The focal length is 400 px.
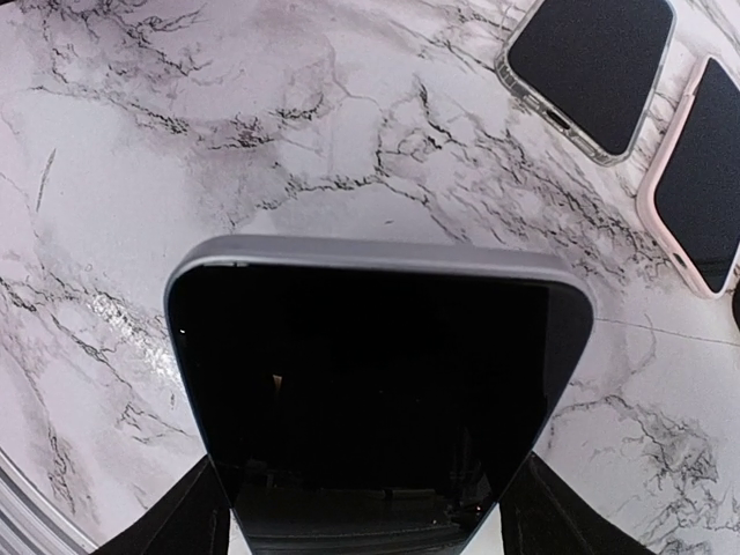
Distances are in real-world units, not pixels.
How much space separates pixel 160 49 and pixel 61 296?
114 millimetres

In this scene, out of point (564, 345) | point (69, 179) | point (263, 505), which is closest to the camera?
point (564, 345)

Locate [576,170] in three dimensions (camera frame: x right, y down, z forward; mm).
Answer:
(95, -46, 153)

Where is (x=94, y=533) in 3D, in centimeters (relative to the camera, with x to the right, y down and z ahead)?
(-12.2, 11.9, 12.7)

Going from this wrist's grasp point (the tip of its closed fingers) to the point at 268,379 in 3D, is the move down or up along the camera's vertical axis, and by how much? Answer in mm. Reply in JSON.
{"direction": "up", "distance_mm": 33}

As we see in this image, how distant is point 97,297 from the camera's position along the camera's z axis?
0.134m

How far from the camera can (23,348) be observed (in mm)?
129

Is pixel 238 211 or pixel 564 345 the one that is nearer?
pixel 564 345

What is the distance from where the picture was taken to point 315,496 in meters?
0.083

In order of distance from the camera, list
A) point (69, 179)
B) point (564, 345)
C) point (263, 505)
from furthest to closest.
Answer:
1. point (69, 179)
2. point (263, 505)
3. point (564, 345)

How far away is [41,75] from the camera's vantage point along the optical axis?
0.442 feet

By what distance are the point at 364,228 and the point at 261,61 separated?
0.082 meters

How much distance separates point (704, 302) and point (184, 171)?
0.849ft

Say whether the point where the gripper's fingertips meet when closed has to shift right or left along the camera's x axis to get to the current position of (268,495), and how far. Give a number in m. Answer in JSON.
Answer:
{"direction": "left", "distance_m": 0.023}

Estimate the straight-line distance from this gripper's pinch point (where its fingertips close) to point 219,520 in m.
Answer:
0.040

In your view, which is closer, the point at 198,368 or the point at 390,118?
the point at 198,368

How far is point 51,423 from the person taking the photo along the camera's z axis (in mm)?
129

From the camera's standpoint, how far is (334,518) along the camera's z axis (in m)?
0.087

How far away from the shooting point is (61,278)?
5.23 inches

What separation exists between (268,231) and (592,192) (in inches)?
5.43

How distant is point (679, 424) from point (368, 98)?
0.731 feet

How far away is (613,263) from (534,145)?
0.206 ft

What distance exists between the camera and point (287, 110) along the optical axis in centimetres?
14.4

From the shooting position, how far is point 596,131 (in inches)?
5.70

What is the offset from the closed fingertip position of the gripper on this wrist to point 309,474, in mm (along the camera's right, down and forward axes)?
(-12, -8, -15)

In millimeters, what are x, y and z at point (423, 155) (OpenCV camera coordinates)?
(24, -46, 147)
